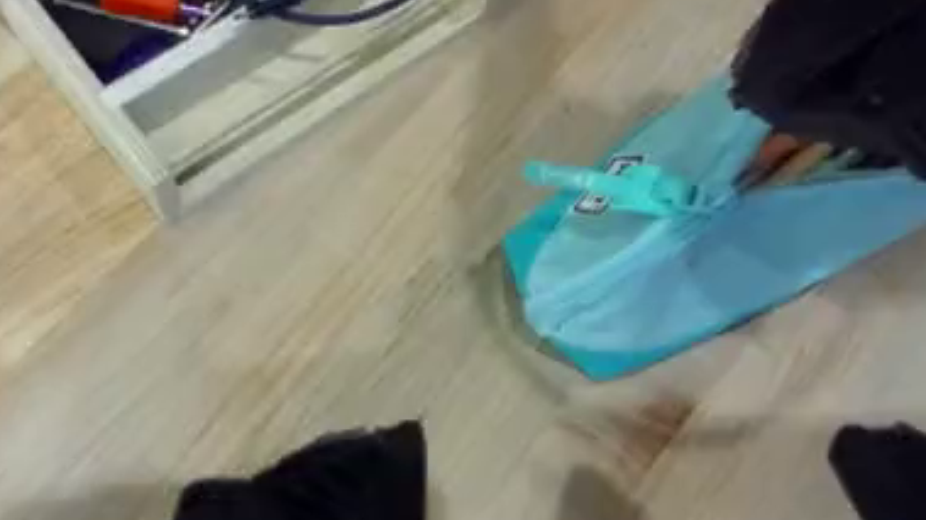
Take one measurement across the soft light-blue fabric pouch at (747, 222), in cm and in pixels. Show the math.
Physical span ≈ 9.3 cm
Opposite edges: (682, 101), (788, 296)
Span in the image = √((788 - 682)² + (296 - 101)²) = 222 px
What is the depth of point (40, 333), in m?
0.360
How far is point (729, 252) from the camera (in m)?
0.333
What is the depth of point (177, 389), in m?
0.364
